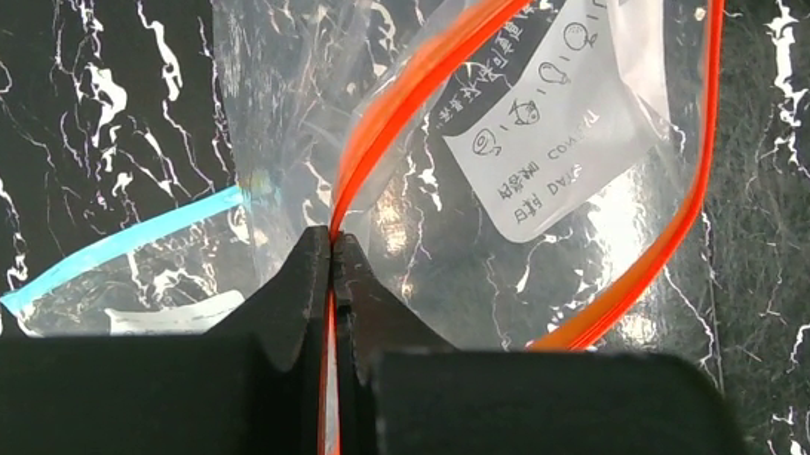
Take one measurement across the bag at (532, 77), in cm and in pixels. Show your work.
Actual span ≈ 27.9 cm
Opposite edges: (223, 77), (717, 77)
Span in pixels = 717 − 223 = 494 px
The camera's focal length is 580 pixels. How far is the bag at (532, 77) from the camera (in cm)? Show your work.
Depth = focal length × actual span / span in pixels = 580 × 27.9 / 494 = 32.8 cm
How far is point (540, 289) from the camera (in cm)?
34.3
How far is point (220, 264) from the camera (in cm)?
40.2
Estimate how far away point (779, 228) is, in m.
0.302
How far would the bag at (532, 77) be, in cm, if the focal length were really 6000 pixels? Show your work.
Depth = focal length × actual span / span in pixels = 6000 × 27.9 / 494 = 338.9 cm
